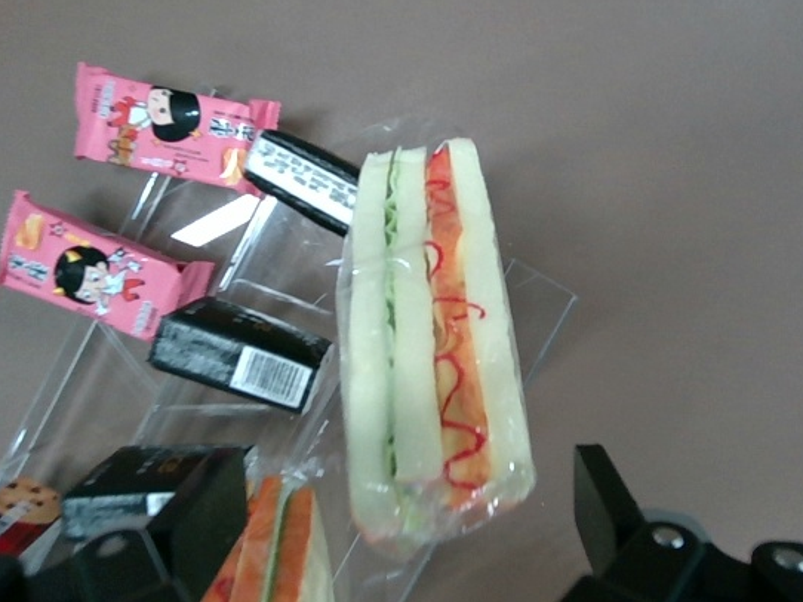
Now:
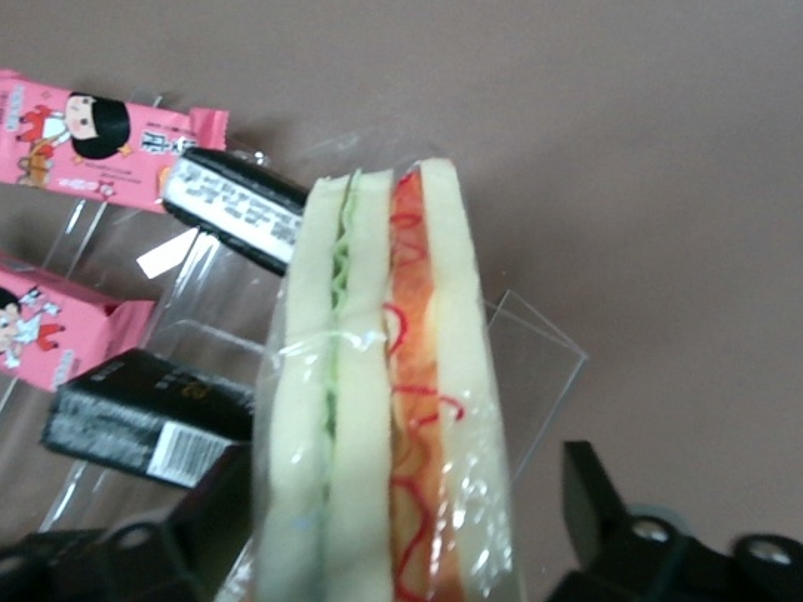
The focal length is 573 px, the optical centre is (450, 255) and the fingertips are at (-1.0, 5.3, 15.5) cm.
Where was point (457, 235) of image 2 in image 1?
[478, 194]
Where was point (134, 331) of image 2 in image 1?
[199, 286]
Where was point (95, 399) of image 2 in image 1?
[190, 327]
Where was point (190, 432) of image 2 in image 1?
[263, 354]
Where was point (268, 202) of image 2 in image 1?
[327, 172]
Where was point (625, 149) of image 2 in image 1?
[618, 135]
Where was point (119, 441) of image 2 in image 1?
[208, 360]
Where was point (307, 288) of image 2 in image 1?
[367, 230]
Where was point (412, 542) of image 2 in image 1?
[452, 391]
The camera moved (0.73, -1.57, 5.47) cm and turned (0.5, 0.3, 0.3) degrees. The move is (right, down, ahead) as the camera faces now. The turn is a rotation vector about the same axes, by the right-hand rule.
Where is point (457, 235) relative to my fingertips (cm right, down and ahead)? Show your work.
Same point in image 1: (478, 194)
Lens distortion: small
With the camera's turn undone = (478, 194) rotated by (-0.5, -0.3, -0.3) degrees = (475, 199)
Shift in y = 199 − 235 = -36 px
Pixels from centre = 199 − 255 = -56 px
Depth = (focal length × move down − pixels from centre × move ahead) ÷ shift = (573 × (-1.57) − (-56) × 5.47) ÷ (-36) = (-899.61 − (-306.32)) ÷ (-36) = -593.29 ÷ (-36) = 16.5 cm
Right of the camera = (x − centre x) × depth ÷ focal length = (457 − 450) × 16.5 ÷ 573 = 0.2 cm
Down from the camera = (y − centre y) × depth ÷ focal length = (235 − 255) × 16.5 ÷ 573 = -0.6 cm
Offset = (right, down, depth) − fingertips = (0.2, -0.6, 16.5) − (-1.0, 5.3, 15.5) = (1.2, -5.9, 1.0) cm
Between the fingers? no
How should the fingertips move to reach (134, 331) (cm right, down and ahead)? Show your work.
Same point in image 1: (199, 286)
Lens distortion: small
With the camera's turn undone = (199, 286) rotated by (-0.5, -0.3, -0.3) degrees = (195, 292)
Shift in x = 195 − 134 = 61 px
Pixels from centre = 195 − 450 = -255 px
Depth = (focal length × move right − pixels from centre × move ahead) ÷ shift = (573 × 0.73 − (-255) × 5.47) ÷ 61 = (418.29 − (-1394.85)) ÷ 61 = 1813.14 ÷ 61 = 29.7 cm
Right of the camera ≈ -16.6 cm
Down from the camera ≈ 4.0 cm
Offset = (right, down, depth) − fingertips = (-16.6, 4.0, 29.7) − (-1.0, 5.3, 15.5) = (-15.6, -1.3, 14.2) cm
Between the fingers? no
